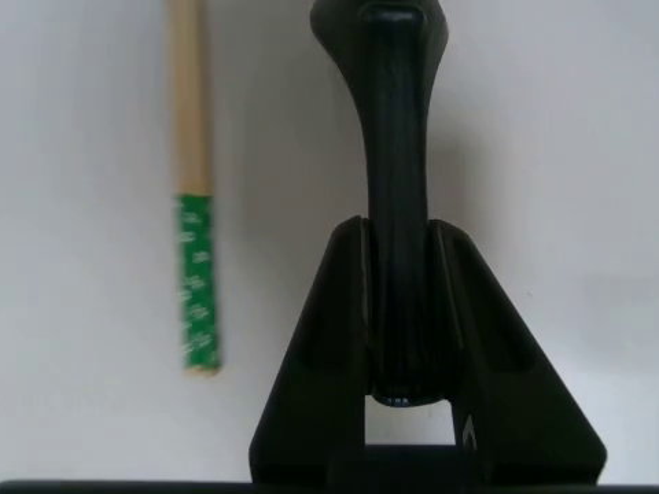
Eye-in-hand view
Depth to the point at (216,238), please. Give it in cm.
20.2
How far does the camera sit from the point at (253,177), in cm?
20.0
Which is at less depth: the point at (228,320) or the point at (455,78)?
point at (455,78)
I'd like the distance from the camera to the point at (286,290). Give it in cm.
19.9
